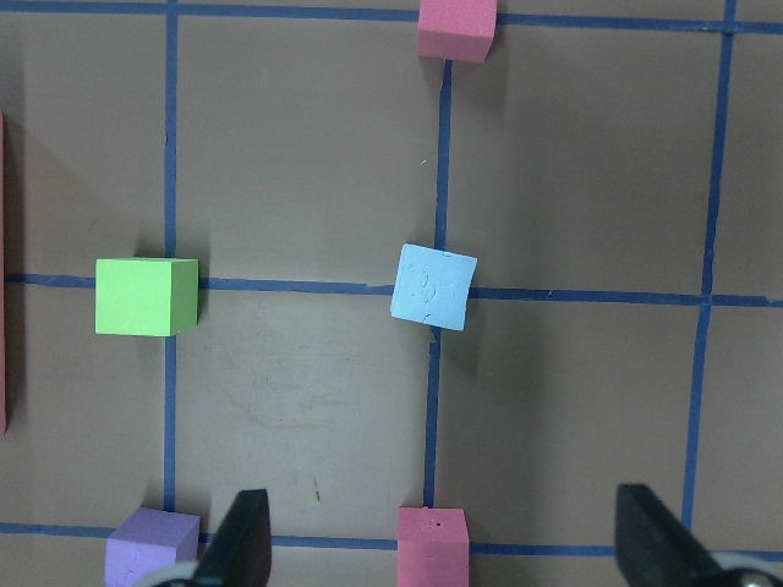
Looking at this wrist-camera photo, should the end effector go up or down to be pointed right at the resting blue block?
Up
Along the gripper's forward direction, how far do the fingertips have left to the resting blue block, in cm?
30.1 centimetres
